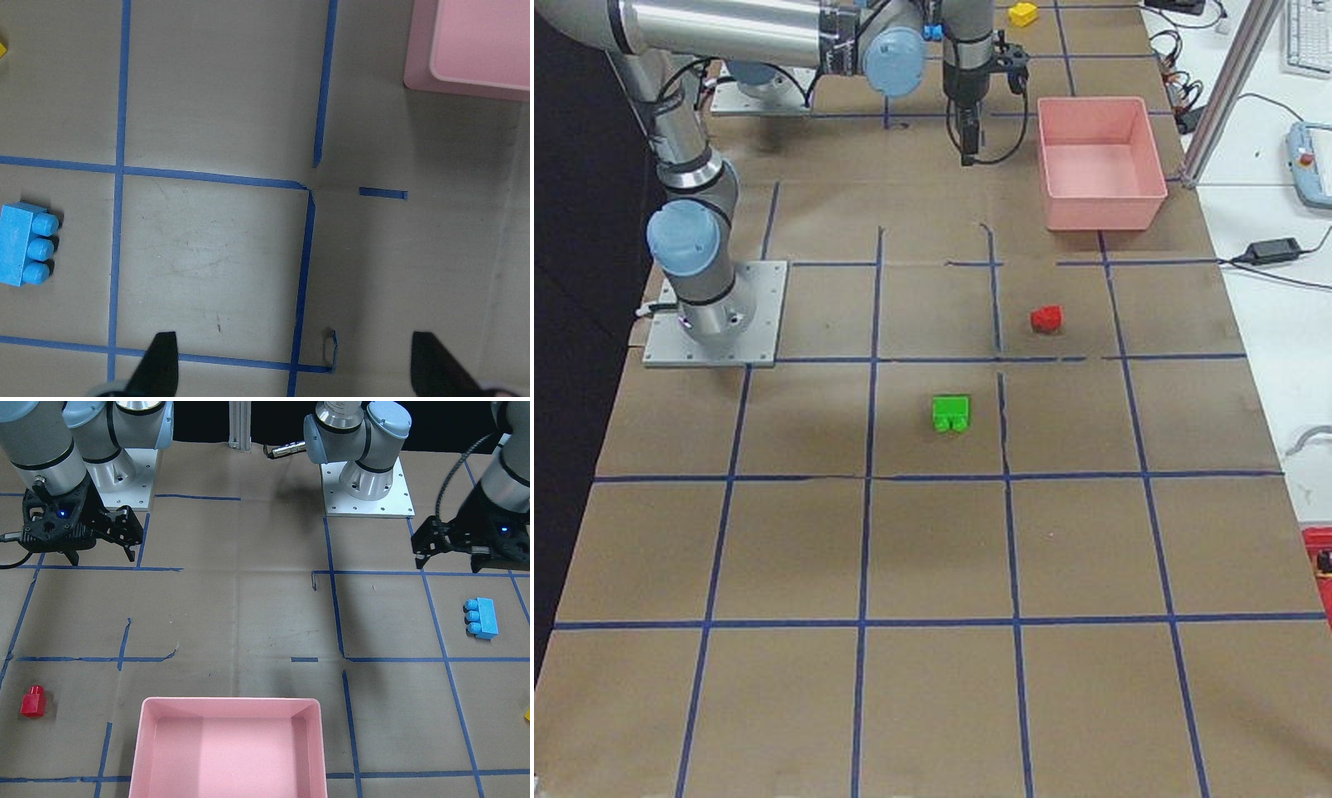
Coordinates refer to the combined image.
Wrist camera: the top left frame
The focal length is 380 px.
Camera view: the blue brick at (25,245) left or right of the gripper? -> left
How far does the TCP still need to travel forward to reach the level of the blue brick at (25,245) (centimetres)? Digits only. -> 26.4
